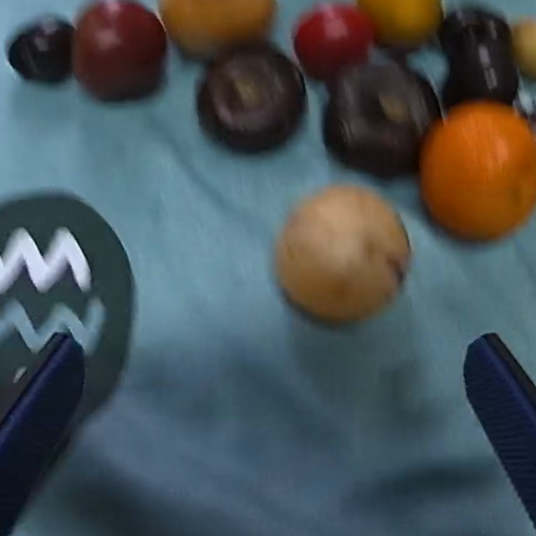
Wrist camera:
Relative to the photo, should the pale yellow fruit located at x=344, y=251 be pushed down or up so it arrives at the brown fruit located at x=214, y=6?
Up.

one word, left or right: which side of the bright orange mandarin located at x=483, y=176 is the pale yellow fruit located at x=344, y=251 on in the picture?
Left.

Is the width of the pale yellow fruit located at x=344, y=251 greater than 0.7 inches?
Yes.

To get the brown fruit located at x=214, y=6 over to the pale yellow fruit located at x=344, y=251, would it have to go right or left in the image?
Right.

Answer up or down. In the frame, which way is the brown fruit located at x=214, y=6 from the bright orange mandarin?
Up.

